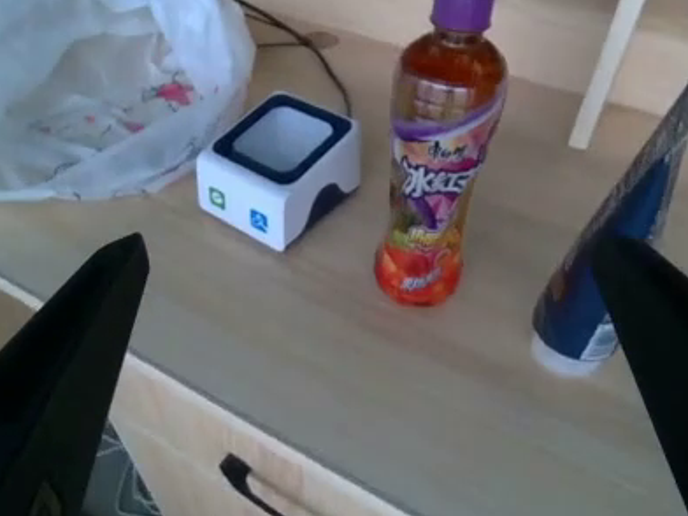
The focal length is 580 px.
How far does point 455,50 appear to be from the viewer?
30.0 cm

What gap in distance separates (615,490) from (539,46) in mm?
468

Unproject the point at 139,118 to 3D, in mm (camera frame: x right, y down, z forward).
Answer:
(-213, -145, 600)

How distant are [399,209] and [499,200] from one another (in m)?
0.180

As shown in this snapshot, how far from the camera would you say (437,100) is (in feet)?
0.995

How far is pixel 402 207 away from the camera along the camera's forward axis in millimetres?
368

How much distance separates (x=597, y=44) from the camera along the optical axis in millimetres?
595

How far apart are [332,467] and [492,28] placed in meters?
0.510

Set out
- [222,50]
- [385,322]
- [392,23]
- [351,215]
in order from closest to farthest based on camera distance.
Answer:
1. [385,322]
2. [351,215]
3. [222,50]
4. [392,23]

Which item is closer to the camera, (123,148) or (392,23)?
(123,148)

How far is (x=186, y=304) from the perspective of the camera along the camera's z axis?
43.6 centimetres

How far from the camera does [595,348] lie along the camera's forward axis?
0.347 meters

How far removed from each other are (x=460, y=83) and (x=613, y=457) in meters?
0.244

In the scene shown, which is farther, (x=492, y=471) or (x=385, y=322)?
(x=385, y=322)

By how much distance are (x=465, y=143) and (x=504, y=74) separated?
4.0 cm

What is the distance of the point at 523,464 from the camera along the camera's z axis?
1.156 feet

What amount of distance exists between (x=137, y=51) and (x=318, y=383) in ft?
1.578

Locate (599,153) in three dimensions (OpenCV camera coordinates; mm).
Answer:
(246, -100, 565)

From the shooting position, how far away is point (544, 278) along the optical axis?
1.492ft

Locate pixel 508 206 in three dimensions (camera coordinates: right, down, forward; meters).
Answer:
(0.143, -0.045, 0.513)

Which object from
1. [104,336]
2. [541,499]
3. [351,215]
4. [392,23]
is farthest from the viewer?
[392,23]

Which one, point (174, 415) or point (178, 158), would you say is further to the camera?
point (178, 158)

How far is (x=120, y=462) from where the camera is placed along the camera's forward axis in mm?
1302
